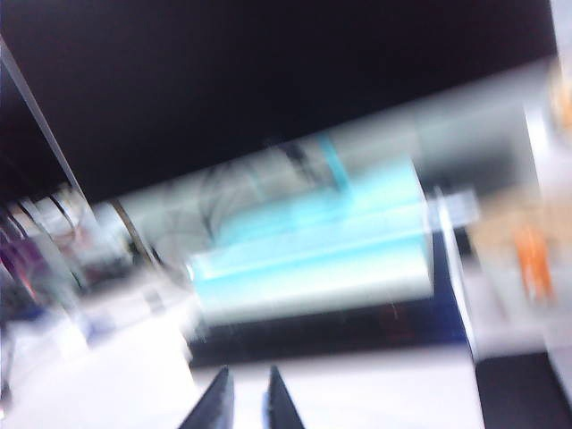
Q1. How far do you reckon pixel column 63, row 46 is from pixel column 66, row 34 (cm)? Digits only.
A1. 1.3

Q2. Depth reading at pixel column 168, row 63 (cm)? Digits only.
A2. 41.7

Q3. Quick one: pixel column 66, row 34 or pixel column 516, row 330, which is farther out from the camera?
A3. pixel column 66, row 34

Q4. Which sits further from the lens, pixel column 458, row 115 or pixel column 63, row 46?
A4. pixel column 458, row 115

